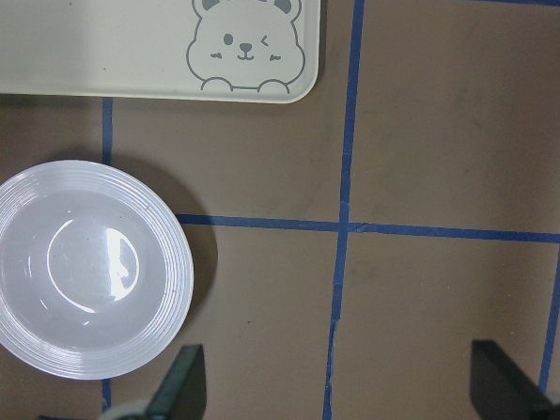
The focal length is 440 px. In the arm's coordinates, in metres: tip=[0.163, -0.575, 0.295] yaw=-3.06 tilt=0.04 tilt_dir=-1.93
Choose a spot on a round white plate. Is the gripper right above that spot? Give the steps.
Round white plate: at (97, 274)
Where the gripper would land: (310, 228)
Error right in the image ≈ -0.223 m
Error up in the image ≈ -0.044 m
Image right, in the arm's axes = (cos(yaw), sin(yaw)) = (cos(-3.06), sin(-3.06)) = (-0.997, -0.082)
Image up, in the arm's axes = (-sin(yaw), cos(yaw)) = (0.082, -0.997)
Move = error right × image right + error up × image up = -0.223 × (-0.997, -0.082) + (-0.044) × (0.082, -0.997) = (0.219, 0.062) m
Goal = tip + move = (0.163, -0.575) + (0.219, 0.062) = (0.382, -0.513) m
Distance to move = √(0.219² + 0.062²) = 0.228 m
Lined up (within 0.02 m)? 0.228 ≥ 0.02, so no
